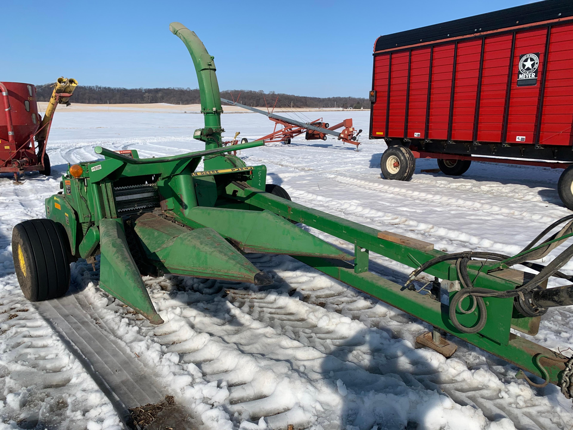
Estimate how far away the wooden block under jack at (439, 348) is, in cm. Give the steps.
Edge pixels: (421, 334), (455, 351)
Physical size: about 27.8 cm
Size in pixels = sqrt((455 - 421)^2 + (351 - 334)^2) = 38 px
Focal length: about 410 px
Distance = focal length * physical size / size in pixels = 410 * 27.8 / 38 = 299.9 cm
